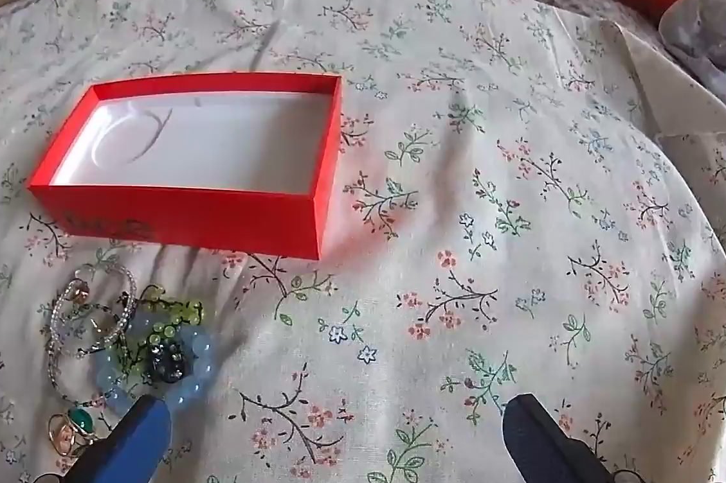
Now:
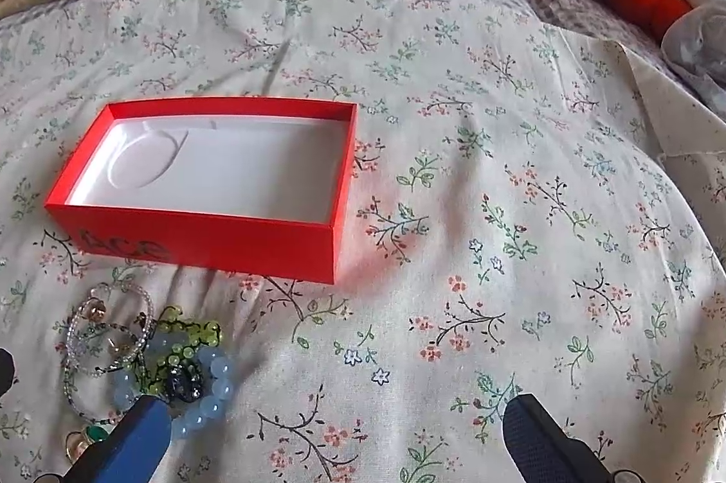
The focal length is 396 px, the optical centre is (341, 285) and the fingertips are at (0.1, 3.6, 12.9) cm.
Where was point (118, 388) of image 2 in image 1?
[101, 369]
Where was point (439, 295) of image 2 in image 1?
[428, 271]
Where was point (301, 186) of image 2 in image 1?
[285, 159]
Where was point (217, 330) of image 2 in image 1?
[199, 308]
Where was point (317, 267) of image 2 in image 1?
[301, 242]
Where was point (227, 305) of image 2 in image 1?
[210, 283]
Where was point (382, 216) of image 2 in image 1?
[369, 191]
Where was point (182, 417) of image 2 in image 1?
[165, 398]
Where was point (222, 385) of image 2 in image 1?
[203, 364]
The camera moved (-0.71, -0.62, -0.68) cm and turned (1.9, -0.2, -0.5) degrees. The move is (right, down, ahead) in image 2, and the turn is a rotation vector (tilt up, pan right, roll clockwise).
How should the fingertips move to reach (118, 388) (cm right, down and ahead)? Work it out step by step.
Match in image 1: (101, 369)
Lens distortion: too large to triangulate
Depth by eye ≈ 19.5 cm
Right of the camera ≈ -12.7 cm
Down from the camera ≈ 5.9 cm
From the fingertips = (right, down, depth) - fingertips = (-12.7, 5.9, 19.5) - (0.1, 3.6, 12.9) = (-12.8, 2.3, 6.6) cm
Would the fingertips close on that exact spot? no
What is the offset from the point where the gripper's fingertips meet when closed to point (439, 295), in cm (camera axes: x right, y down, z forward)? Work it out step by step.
Match in image 1: (428, 271)
Lens distortion: small
Without the rotation = (428, 271) rotated by (-1.9, 0.2, 0.5) degrees = (429, 285)
Disparity in x = 429 - 439 = -10 px
Pixels from centre = 429 - 341 = 88 px
Depth = (focal length · move right - pixels from centre · move ahead) / disparity = (396 · (-0.71) - 88 · (-0.68)) / (-10) = (-281.16 - (-59.84)) / (-10) = -221.32 / (-10) = 22.1 cm
Right of the camera = (x - centre x) · depth / focal length = (439 - 341) · 22.1 / 396 = 5.5 cm
Down from the camera = (y - centre y) · depth / focal length = (295 - 285) · 22.1 / 396 = 0.6 cm
From the fingertips = (right, down, depth) - fingertips = (5.5, 0.6, 22.1) - (0.1, 3.6, 12.9) = (5.4, -3.0, 9.2) cm
Would the fingertips close on that exact spot? no
